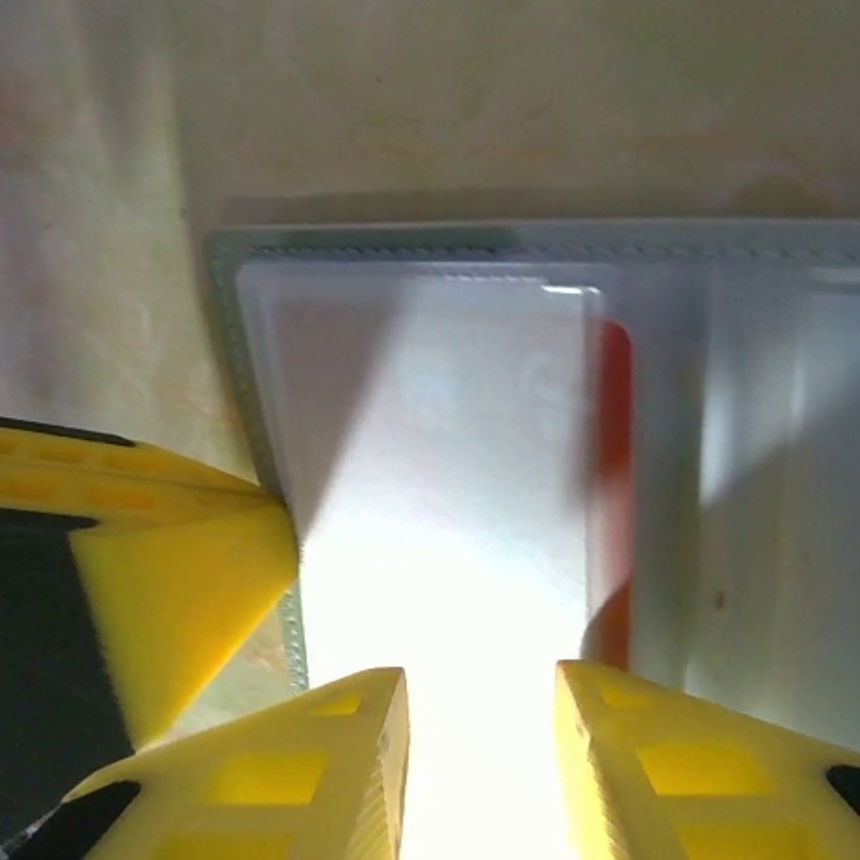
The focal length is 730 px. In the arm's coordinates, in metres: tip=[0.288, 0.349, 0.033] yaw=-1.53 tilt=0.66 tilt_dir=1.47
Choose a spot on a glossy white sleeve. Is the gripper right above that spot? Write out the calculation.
Glossy white sleeve: pixel (428, 472)
Spot straight below the gripper: (542, 639)
Offset right in the picture ≈ -0.018 m
Offset up in the picture ≈ 0.022 m
Picture right, in the arm's axes = (cos(yaw), sin(yaw)) = (cos(-1.53), sin(-1.53)) = (0.041, -0.999)
Picture up, in the arm's axes = (-sin(yaw), cos(yaw)) = (0.999, 0.041)
Move = offset right * picture right + offset up * picture up = -0.018 * (0.041, -0.999) + 0.022 * (0.999, 0.041) = (0.021, 0.019) m
Goal = tip + move = (0.288, 0.349) + (0.021, 0.019) = (0.309, 0.368) m
Length of the move = sqrt(0.021^2 + 0.019^2) = 0.028 m
Lined up (within 0.02 m)? 0.028 >= 0.02, so no
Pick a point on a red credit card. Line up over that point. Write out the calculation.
Red credit card: pixel (612, 452)
Spot straight below the gripper: (542, 639)
Offset right in the picture ≈ 0.010 m
Offset up in the picture ≈ 0.032 m
Picture right, in the arm's axes = (cos(yaw), sin(yaw)) = (cos(-1.53), sin(-1.53)) = (0.041, -0.999)
Picture up, in the arm's axes = (-sin(yaw), cos(yaw)) = (0.999, 0.041)
Move = offset right * picture right + offset up * picture up = 0.010 * (0.041, -0.999) + 0.032 * (0.999, 0.041) = (0.032, -0.009) m
Goal = tip + move = (0.288, 0.349) + (0.032, -0.009) = (0.320, 0.340) m
Length of the move = sqrt(0.032^2 + (-0.009)^2) = 0.033 m
Lined up to begin with (within 0.02 m)? 0.033 >= 0.02, so no
